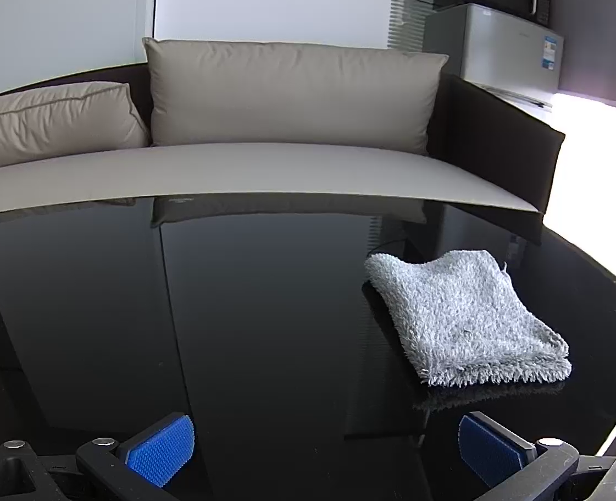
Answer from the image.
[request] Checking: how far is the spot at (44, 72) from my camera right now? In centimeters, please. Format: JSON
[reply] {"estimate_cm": 130.7}
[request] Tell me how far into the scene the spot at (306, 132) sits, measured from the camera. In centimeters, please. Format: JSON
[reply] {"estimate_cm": 126.1}
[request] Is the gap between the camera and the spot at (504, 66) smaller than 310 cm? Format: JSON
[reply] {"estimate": true}
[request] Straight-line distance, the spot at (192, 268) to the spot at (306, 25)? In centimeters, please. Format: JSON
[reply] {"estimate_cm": 131.6}
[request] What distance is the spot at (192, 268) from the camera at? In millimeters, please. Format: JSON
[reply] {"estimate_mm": 396}
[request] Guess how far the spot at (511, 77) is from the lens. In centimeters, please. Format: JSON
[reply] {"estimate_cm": 129.7}
